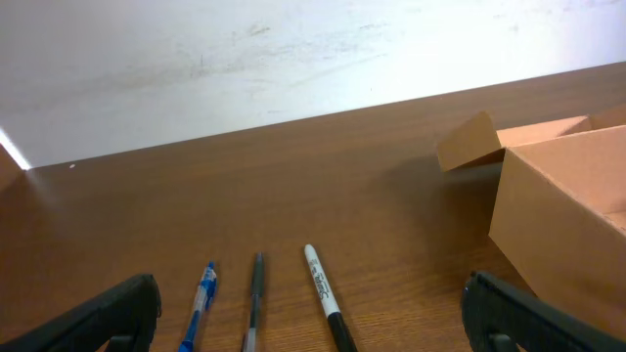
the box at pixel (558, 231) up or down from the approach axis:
down
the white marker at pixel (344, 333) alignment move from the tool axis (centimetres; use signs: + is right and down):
(2.5, 14.6)
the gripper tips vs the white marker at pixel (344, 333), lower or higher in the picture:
higher
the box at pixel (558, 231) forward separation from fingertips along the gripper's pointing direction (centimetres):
11.0
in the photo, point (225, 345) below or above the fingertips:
below
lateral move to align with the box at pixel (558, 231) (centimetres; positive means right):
17.2
